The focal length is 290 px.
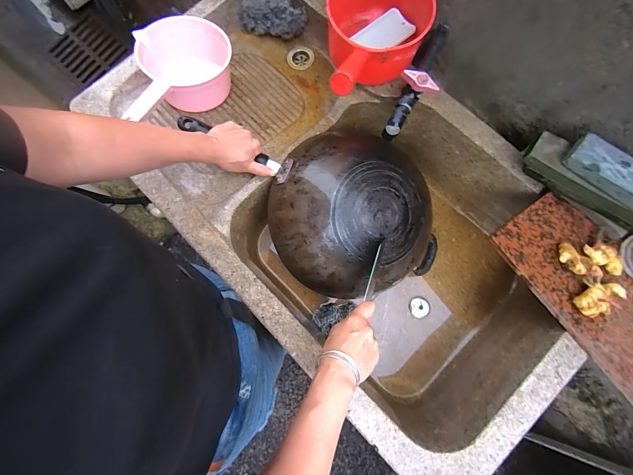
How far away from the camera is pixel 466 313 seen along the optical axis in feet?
2.30

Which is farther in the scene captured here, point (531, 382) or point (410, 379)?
point (410, 379)

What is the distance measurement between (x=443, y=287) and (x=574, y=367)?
28.0cm

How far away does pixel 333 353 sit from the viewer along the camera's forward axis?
1.246 ft

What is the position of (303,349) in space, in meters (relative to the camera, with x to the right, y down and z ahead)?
(-0.022, 0.185, 0.484)

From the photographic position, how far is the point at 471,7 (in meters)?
0.47

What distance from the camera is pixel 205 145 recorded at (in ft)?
1.55

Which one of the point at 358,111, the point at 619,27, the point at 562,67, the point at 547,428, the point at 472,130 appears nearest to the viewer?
the point at 619,27

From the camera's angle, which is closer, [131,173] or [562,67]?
[131,173]

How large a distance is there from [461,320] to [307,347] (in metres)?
0.42

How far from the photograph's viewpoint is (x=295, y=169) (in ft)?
1.73

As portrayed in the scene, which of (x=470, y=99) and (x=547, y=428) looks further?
(x=547, y=428)

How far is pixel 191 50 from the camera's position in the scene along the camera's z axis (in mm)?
644

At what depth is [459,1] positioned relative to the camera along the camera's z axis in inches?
18.82

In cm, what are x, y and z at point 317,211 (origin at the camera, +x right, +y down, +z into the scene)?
(0.2, -4.5, 49.9)

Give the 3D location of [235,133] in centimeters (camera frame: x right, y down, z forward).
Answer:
(-14.4, -18.4, 51.9)

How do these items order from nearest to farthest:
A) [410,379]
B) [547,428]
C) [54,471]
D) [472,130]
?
1. [54,471]
2. [472,130]
3. [410,379]
4. [547,428]

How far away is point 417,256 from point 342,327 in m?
0.26

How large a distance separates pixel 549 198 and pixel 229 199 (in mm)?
564

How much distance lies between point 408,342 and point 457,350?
0.11m

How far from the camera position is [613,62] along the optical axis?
377 mm

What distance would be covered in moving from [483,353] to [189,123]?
2.415 feet

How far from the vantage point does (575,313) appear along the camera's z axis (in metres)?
0.47
